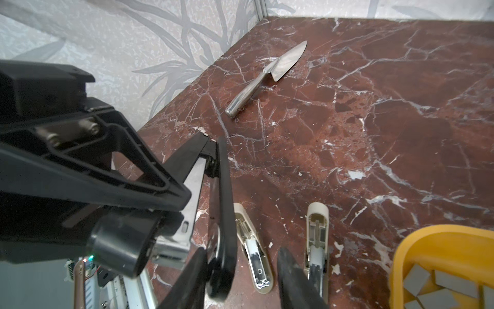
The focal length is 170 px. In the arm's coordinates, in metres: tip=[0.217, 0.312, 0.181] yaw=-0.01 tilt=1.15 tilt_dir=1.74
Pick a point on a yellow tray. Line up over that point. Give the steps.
Yellow tray: at (429, 243)
Going straight down, the gripper lands at: (238, 255)
Error right in the picture ≈ 0.140 m
Error up in the picture ≈ 0.017 m
Picture right, in the arm's axes = (cos(yaw), sin(yaw)) = (cos(-0.01), sin(-0.01)) = (1.000, -0.010)
Picture up, in the arm's axes = (-sin(yaw), cos(yaw)) = (0.010, 1.000)
Move = error right × picture right + error up × picture up = 0.140 × (1.000, -0.010) + 0.017 × (0.010, 1.000) = (0.140, 0.016) m
New position = tip + move = (0.217, 0.312) + (0.140, 0.016) = (0.357, 0.328) m
Distance to move = √(0.140² + 0.016²) = 0.141 m
Already lined up (within 0.02 m)? 0.141 ≥ 0.02, so no
